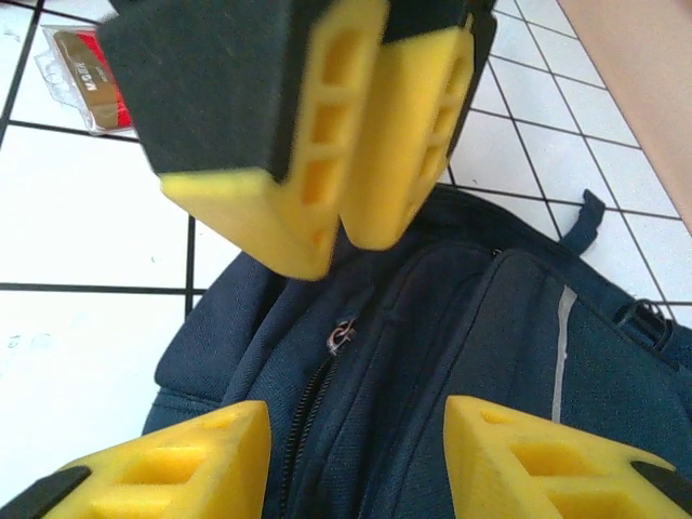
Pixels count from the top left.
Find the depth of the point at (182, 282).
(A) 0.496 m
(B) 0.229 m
B
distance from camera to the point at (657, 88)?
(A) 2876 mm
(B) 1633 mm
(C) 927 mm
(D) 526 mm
D
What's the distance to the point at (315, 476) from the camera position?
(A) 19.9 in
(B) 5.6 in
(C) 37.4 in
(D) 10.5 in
B
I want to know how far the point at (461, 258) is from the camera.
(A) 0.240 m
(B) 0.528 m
A
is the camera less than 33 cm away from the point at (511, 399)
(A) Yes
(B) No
A
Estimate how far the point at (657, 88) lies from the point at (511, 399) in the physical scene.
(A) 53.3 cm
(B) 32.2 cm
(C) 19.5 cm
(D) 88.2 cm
A
